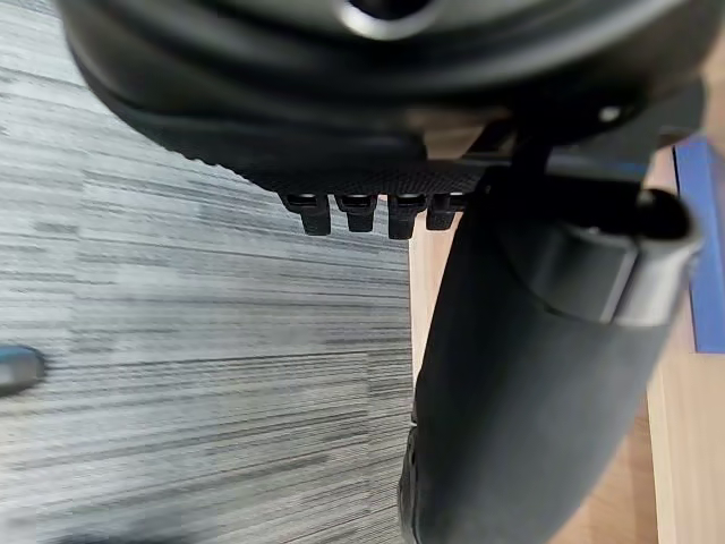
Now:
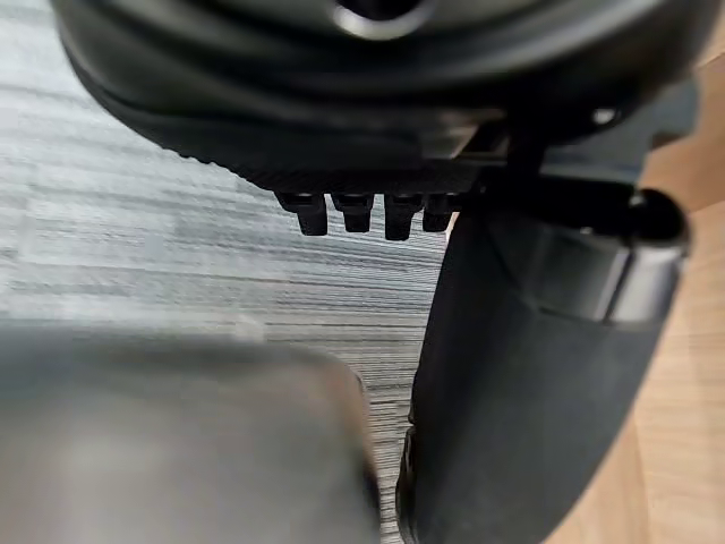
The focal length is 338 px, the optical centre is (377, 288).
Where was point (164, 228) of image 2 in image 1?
[192, 212]
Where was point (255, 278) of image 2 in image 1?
[264, 255]
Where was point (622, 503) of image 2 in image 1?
hidden
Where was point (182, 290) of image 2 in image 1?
[209, 263]
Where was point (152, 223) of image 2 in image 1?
[183, 208]
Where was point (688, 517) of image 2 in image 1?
hidden
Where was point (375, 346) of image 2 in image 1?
[353, 311]
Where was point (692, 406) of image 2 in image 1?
hidden
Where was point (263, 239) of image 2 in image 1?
[269, 224]
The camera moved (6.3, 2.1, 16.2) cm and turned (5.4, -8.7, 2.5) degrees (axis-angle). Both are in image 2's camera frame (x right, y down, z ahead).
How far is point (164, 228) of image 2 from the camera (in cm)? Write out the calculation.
In image 1: (192, 212)
Lens distortion: small
Corrected for the turn = (192, 212) rotated by (-5.4, 8.7, -2.5) degrees = (254, 255)
Disparity in x = 254 - 164 = 90 px
Pixels from centre = 254 - 377 = -123 px
Depth = (focal length · move right - pixels from centre · move ahead) / disparity = (338 · 6.3 - (-123) · 16.2) / 90 = (2129.4 - (-1992.6)) / 90 = 4122 / 90 = 45.8 cm
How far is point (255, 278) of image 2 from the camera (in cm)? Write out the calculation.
In image 1: (264, 255)
Lens distortion: small
Corrected for the turn = (264, 255) rotated by (-5.4, 8.7, -2.5) degrees = (318, 291)
Disparity in x = 318 - 255 = 63 px
Pixels from centre = 318 - 377 = -59 px
Depth = (focal length · move right - pixels from centre · move ahead) / disparity = (338 · 6.3 - (-59) · 16.2) / 63 = (2129.4 - (-955.8)) / 63 = 3085.2 / 63 = 49.0 cm
